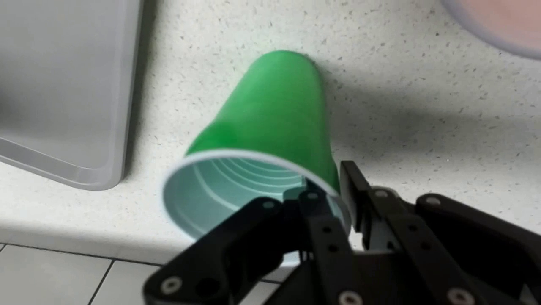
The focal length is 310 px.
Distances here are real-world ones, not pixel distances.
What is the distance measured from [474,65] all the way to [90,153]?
34.6 cm

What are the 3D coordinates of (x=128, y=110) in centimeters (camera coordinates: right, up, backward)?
(-11.8, 3.1, -25.2)

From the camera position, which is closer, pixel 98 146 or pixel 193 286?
pixel 193 286

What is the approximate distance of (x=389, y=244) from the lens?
101mm

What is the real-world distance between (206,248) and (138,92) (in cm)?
20.3

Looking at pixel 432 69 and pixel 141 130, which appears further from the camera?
pixel 141 130

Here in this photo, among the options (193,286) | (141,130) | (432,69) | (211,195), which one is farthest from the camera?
(141,130)

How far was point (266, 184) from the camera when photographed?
0.679 ft

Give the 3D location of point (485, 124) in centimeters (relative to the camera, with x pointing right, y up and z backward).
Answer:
(15.7, 1.8, -22.8)

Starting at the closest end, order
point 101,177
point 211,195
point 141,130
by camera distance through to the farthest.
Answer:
point 211,195 → point 141,130 → point 101,177

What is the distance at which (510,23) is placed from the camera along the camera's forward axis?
0.590 ft

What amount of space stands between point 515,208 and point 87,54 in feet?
1.28

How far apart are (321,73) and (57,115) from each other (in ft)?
0.81

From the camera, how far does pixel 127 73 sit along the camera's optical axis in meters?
0.23

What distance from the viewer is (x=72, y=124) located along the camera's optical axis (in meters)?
0.29

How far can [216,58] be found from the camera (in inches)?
8.88

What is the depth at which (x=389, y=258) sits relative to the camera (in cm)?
9.2

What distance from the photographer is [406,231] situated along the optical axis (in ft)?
0.31

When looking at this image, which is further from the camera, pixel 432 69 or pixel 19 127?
pixel 19 127

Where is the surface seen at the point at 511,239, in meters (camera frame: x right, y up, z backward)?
(0.075, -0.029, -0.098)

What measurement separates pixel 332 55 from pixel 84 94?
212mm

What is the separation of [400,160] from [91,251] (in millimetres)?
491

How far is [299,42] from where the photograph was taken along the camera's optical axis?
20.8cm
